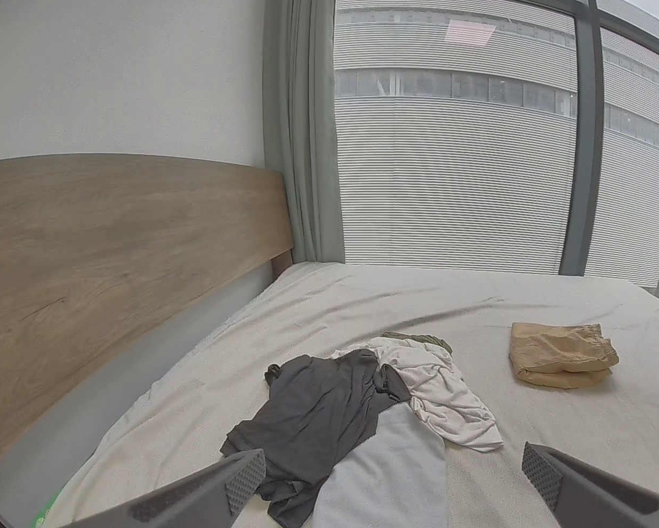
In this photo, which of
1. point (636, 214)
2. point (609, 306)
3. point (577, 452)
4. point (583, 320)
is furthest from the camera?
point (636, 214)

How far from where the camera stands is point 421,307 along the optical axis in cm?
83.9

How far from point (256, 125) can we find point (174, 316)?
3.248ft

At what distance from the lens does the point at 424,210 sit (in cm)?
142.9

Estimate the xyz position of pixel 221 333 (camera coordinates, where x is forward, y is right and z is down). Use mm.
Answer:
(730, -295, 177)

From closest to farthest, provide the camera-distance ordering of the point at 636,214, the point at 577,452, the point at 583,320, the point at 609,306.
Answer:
the point at 577,452, the point at 583,320, the point at 609,306, the point at 636,214

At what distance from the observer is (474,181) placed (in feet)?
4.39

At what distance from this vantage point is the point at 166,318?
24.96 inches

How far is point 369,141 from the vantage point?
142.4 cm

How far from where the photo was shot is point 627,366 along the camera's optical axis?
0.41m

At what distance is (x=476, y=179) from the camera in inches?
52.46

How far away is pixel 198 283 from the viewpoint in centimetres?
76.6

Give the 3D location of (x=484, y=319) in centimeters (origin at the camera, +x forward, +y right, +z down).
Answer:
(72.2, 45.4, 15.5)

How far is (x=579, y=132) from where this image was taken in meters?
1.11

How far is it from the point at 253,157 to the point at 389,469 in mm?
1305

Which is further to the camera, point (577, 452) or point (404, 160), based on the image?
point (404, 160)

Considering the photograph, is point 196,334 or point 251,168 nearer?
point 196,334

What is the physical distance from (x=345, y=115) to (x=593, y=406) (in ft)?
5.17

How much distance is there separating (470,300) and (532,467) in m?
0.91

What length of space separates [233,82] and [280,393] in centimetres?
116.5

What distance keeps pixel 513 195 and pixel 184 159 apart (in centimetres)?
148.9

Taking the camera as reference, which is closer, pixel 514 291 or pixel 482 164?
pixel 514 291

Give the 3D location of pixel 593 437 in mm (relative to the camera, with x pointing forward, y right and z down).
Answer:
(271, 435, 280)
